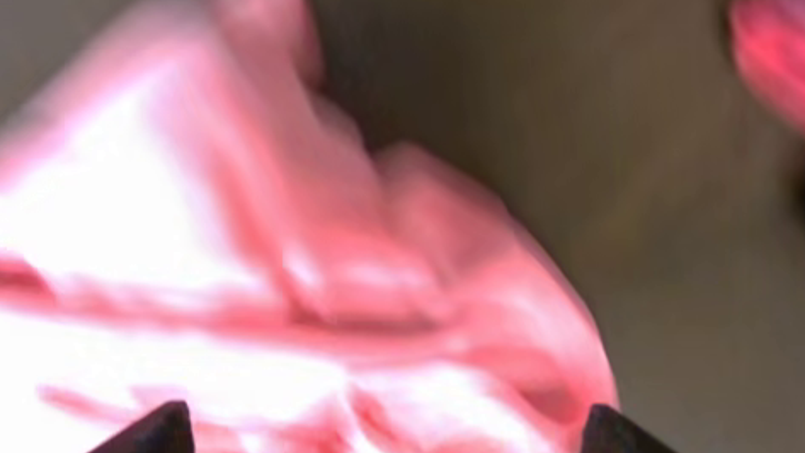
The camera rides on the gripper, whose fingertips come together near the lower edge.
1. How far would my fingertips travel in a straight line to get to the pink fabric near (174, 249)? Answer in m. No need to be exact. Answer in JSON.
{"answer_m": 0.10}
